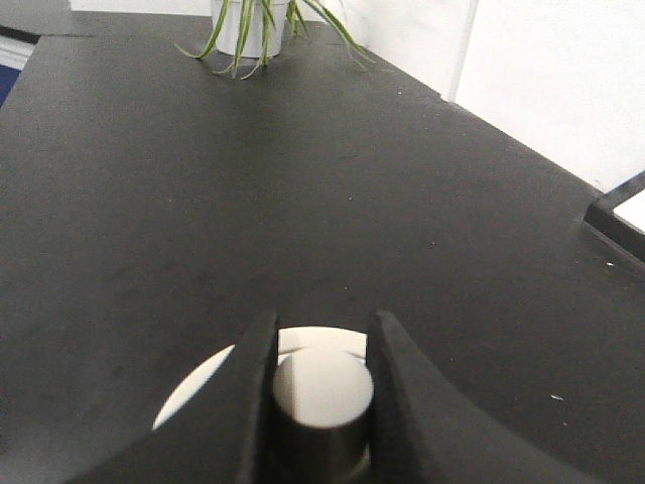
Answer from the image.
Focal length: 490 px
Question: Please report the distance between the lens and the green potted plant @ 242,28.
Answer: About 88.9 centimetres

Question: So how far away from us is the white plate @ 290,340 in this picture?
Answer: About 14.6 centimetres

